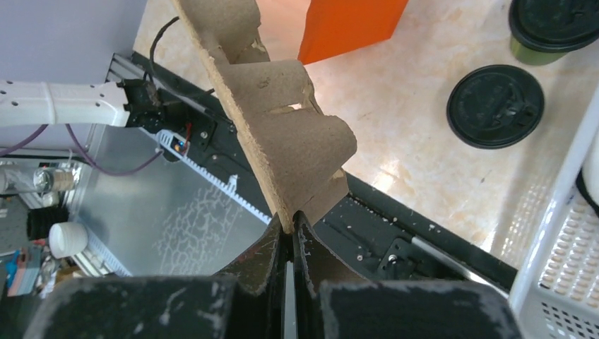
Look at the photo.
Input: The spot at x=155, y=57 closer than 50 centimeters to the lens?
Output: Nope
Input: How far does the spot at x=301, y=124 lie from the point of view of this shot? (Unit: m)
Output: 0.144 meters.
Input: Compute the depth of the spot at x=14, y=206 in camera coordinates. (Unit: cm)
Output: It's 109.1 centimeters away.
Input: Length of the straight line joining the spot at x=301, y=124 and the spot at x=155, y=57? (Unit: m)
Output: 0.721 meters
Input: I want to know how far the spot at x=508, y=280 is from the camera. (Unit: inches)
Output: That's 16.3 inches.
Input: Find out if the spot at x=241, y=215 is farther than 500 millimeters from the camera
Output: Yep
